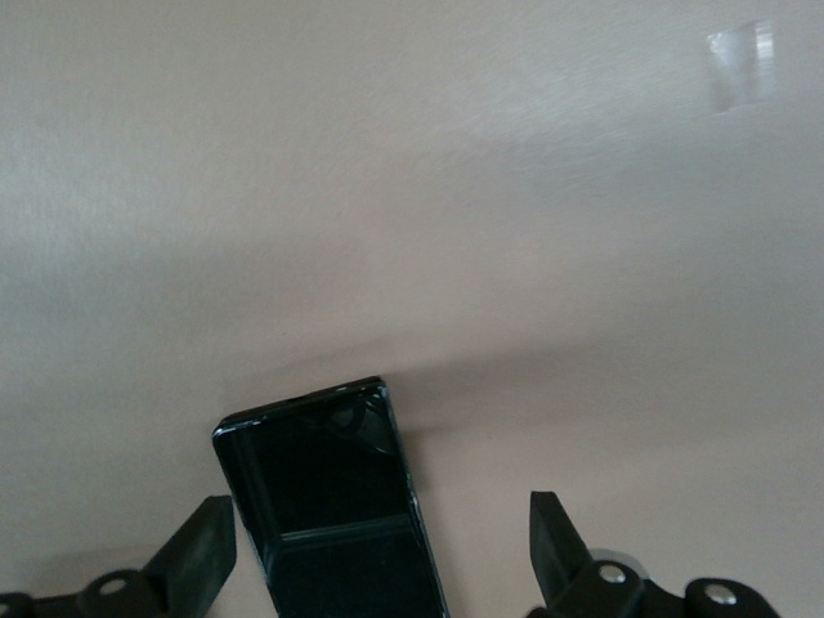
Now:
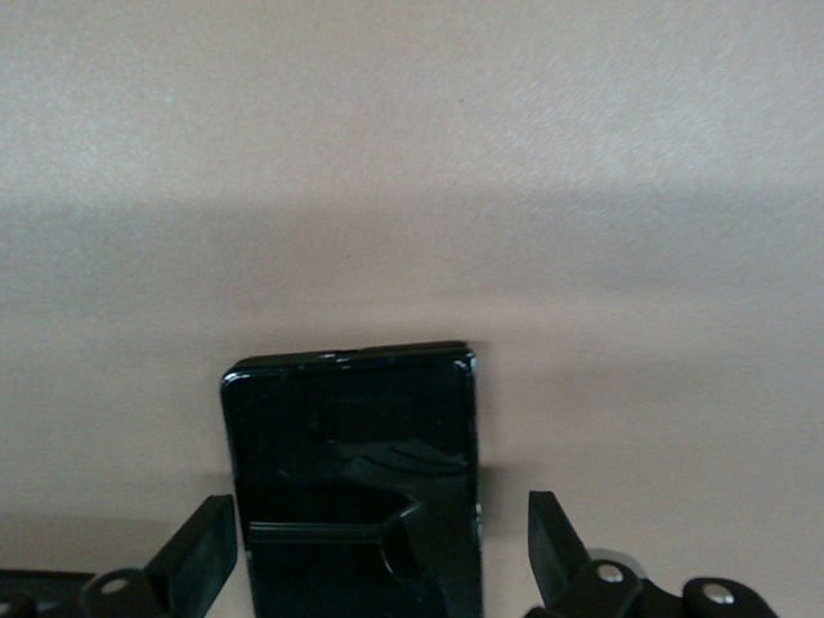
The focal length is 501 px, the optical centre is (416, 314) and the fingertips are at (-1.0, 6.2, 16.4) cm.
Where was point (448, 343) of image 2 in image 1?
[368, 379]
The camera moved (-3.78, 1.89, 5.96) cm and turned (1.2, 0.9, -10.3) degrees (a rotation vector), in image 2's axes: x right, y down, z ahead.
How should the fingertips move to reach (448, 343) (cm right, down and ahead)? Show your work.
In image 1: (368, 379)
Lens distortion: small
With the camera's turn undone = (368, 379) rotated by (-1.2, -0.9, 10.3) degrees = (348, 379)
Shift in x = 348 - 448 = -100 px
Pixels from centre = 348 - 416 = -68 px
Depth = (focal length * move right - pixels from centre * move ahead) / shift = (501 * (-3.78) - (-68) * 5.96) / (-100) = (-1893.78 - (-405.28)) / (-100) = -1488.5 / (-100) = 14.9 cm
Right of the camera = (x - centre x) * depth / focal length = (448 - 416) * 14.9 / 501 = 1.0 cm
Down from the camera = (y - centre y) * depth / focal length = (343 - 314) * 14.9 / 501 = 0.9 cm
Offset = (right, down, depth) - fingertips = (1.0, 0.9, 14.9) - (-1.0, 6.2, 16.4) = (2.0, -5.3, -1.5) cm
Between the fingers? no
